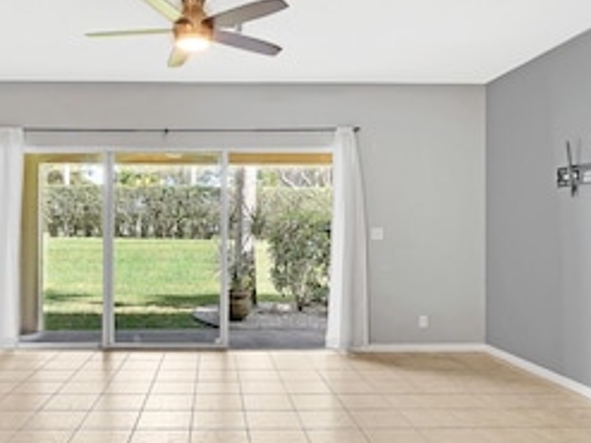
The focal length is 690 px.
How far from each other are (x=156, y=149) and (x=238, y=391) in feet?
8.78

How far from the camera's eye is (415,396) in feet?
17.2

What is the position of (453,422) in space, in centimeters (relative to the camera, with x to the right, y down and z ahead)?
(99, 129, 459)

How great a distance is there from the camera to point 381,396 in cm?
523

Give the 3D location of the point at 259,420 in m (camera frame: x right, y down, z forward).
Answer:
(-0.25, 1.28, 4.49)

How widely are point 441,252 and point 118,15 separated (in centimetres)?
404

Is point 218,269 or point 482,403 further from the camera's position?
point 218,269

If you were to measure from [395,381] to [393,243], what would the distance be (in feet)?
5.66

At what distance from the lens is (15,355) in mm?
6297

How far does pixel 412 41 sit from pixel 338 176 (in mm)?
1765

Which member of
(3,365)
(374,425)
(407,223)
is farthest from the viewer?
(407,223)

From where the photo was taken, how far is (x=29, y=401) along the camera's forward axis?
4.78 metres

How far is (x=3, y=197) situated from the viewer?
255 inches

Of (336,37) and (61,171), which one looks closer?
(336,37)

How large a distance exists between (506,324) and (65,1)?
4.81m

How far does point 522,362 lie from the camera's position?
6.36 meters

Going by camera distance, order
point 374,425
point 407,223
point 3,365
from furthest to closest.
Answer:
point 407,223, point 3,365, point 374,425

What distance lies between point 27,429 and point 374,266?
387cm

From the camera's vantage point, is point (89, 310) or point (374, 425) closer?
point (374, 425)

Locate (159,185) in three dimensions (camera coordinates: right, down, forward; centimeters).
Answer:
(-140, -36, 687)

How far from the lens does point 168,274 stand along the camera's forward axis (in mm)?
6928

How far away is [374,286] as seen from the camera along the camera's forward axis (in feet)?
23.1

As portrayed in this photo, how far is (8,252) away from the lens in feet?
21.2
